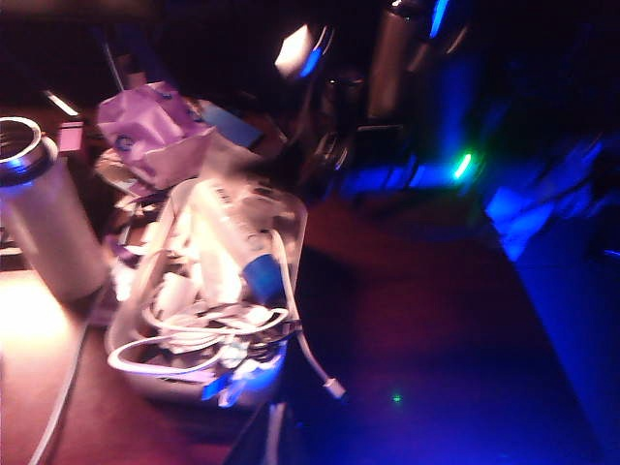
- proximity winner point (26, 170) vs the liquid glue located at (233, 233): Point (26, 170)
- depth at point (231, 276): 44.1 cm
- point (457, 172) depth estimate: 34.4 cm
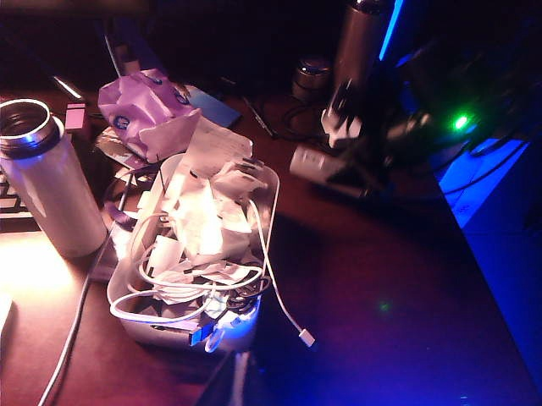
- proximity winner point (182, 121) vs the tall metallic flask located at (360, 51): Point (182, 121)
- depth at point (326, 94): 72.6 cm
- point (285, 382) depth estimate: 41.9 cm
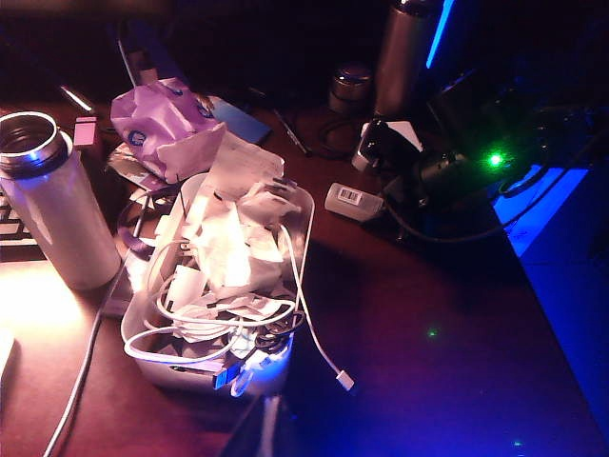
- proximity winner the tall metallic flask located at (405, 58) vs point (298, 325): Point (298, 325)
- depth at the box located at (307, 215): 49.9 cm
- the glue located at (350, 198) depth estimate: 57.3 cm
